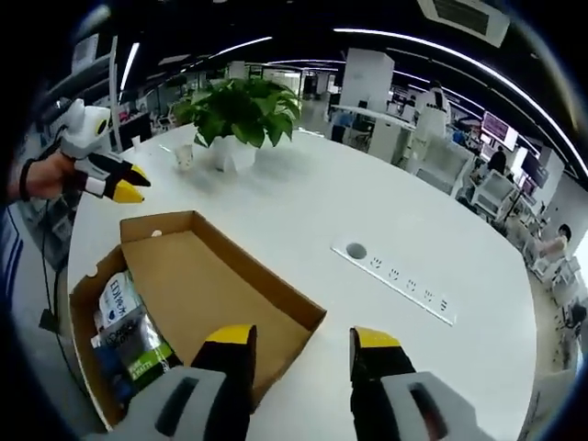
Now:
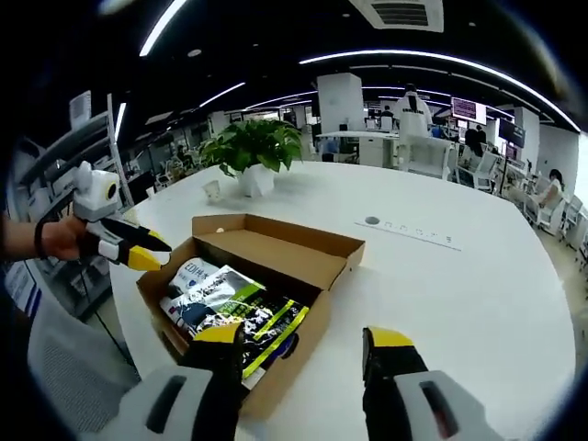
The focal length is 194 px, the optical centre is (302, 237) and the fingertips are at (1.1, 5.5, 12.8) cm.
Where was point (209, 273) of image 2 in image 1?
[126, 307]
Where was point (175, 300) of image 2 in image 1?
[95, 336]
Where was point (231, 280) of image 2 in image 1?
[142, 333]
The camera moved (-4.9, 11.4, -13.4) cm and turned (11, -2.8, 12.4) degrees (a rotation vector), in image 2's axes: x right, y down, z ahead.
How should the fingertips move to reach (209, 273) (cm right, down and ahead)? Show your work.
Match in image 1: (126, 307)
Lens distortion: too large to triangulate
Estimated depth ≈ 28.5 cm
Right of the camera ≈ -15.1 cm
Down from the camera ≈ 5.9 cm
From the fingertips = (right, down, depth) - fingertips = (-15.1, 5.9, 28.5) - (1.1, 5.5, 12.8) = (-16.2, 0.4, 15.7) cm
Between the fingers? no
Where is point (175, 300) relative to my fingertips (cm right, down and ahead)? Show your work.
Match in image 1: (95, 336)
Lens distortion: too large to triangulate
Estimated depth ≈ 22.2 cm
Right of the camera ≈ -18.1 cm
Down from the camera ≈ 9.1 cm
From the fingertips = (right, down, depth) - fingertips = (-18.1, 9.1, 22.2) - (1.1, 5.5, 12.8) = (-19.2, 3.6, 9.4) cm
Between the fingers? no
